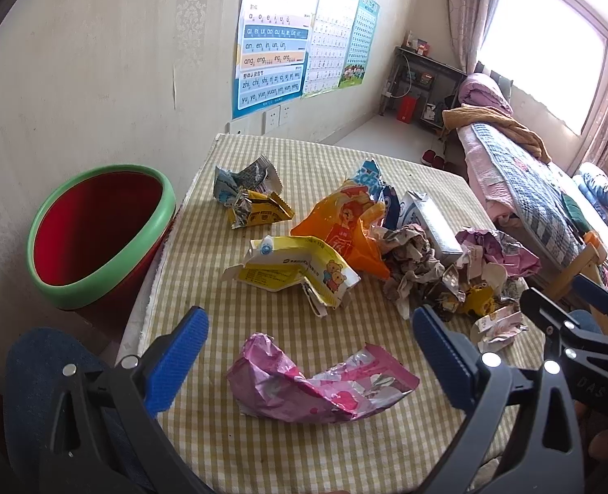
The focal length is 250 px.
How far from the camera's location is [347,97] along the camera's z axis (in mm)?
1333

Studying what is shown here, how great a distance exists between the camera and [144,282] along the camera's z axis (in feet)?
0.755

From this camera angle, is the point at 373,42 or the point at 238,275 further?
the point at 373,42

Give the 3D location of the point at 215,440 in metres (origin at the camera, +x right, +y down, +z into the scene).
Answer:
(-0.071, 0.154, 0.146)

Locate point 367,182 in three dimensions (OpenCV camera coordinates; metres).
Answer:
(0.068, -0.069, 0.257)

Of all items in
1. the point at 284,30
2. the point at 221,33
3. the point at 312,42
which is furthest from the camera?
the point at 312,42

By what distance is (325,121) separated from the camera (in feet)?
4.057

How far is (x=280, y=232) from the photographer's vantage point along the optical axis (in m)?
0.303

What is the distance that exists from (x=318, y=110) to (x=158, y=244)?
1.109 metres

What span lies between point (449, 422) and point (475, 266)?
0.205 metres

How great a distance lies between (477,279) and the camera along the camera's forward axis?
275 millimetres

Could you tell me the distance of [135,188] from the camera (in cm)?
33.7

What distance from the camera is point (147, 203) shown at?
0.352m

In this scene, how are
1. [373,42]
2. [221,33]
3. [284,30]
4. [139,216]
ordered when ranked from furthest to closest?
[373,42] > [284,30] > [221,33] > [139,216]

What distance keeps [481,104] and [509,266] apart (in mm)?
1973

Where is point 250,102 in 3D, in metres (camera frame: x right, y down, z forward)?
(-0.170, -0.444, 0.673)

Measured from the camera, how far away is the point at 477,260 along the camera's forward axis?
0.281 metres

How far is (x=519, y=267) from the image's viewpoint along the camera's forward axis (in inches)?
10.22

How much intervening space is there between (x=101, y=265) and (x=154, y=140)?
29.5cm

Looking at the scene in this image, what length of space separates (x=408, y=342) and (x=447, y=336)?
172 millimetres

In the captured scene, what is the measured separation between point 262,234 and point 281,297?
0.086m

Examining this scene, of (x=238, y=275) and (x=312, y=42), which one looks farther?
(x=312, y=42)

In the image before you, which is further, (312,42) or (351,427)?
(312,42)
